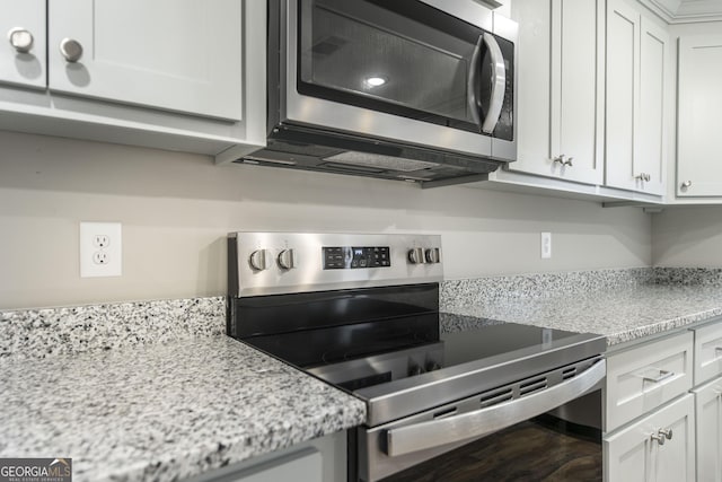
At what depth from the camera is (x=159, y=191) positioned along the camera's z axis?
1.00 meters

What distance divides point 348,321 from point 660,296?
1.43 meters

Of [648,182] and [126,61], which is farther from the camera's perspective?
[648,182]

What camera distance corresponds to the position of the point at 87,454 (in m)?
0.46

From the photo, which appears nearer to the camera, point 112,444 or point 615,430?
point 112,444

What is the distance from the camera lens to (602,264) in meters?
2.17

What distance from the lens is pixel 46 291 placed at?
0.88m

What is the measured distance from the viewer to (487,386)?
30.2 inches

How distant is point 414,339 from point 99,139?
31.9 inches

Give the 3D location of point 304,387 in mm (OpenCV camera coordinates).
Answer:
(-86, 222, 664)

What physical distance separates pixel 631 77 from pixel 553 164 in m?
0.69

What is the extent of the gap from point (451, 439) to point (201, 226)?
0.72 meters

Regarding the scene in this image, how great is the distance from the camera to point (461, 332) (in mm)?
1123

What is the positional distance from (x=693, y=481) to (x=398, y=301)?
1.12 metres

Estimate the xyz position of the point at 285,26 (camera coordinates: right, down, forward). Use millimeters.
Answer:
(-140, -400, 819)

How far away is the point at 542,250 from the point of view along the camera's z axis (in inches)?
72.7

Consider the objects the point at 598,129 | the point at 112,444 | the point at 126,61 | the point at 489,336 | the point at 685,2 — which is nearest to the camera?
the point at 112,444

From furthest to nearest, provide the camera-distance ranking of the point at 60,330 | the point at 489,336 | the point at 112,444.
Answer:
1. the point at 489,336
2. the point at 60,330
3. the point at 112,444

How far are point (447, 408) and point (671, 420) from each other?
0.98 meters

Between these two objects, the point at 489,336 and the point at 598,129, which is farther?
the point at 598,129

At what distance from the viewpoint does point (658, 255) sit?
2.49 metres

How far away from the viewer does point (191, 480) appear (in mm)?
509

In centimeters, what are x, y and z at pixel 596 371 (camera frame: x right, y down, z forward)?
(52, 29, 98)
